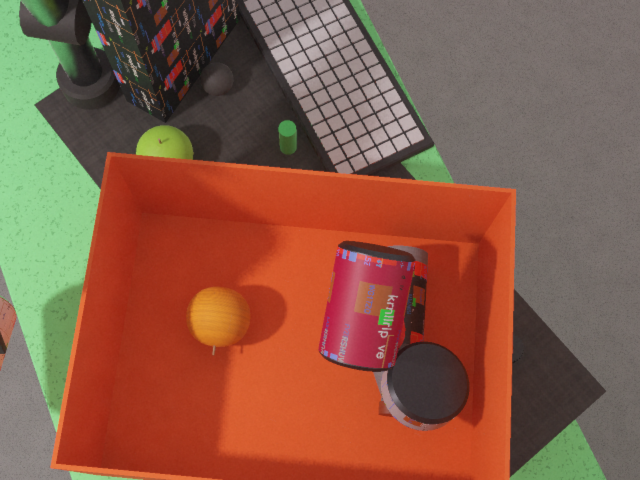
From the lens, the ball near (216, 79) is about 100.5cm away.
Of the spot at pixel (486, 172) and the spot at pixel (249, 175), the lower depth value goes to the spot at pixel (249, 175).
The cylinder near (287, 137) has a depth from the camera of 97.0cm.
